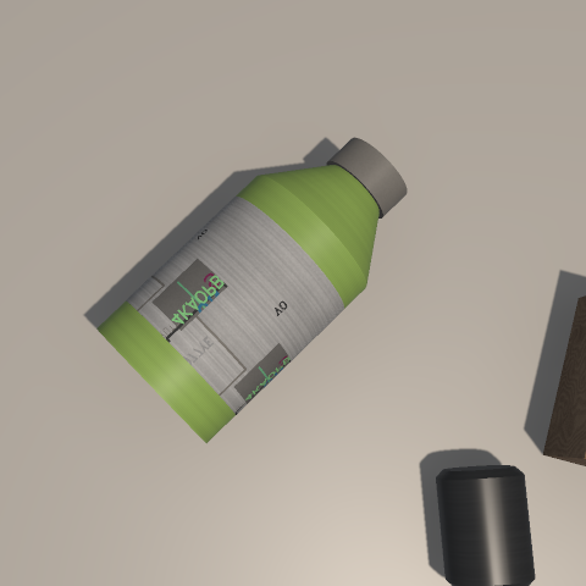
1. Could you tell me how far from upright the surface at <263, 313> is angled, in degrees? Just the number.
69
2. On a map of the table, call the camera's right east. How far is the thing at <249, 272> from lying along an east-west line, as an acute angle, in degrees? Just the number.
45
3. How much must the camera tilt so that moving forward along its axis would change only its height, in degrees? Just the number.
9
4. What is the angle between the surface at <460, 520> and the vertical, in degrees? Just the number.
44
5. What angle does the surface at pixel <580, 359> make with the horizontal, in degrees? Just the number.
90
